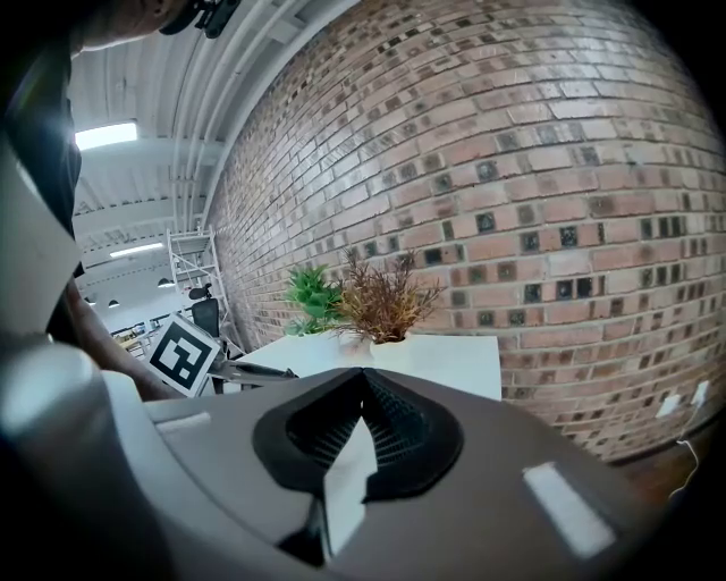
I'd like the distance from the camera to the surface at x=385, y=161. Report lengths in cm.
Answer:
43.8
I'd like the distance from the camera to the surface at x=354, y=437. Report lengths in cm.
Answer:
21.1
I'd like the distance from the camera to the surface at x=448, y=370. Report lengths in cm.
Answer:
32.5
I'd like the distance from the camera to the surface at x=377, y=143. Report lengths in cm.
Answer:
43.3
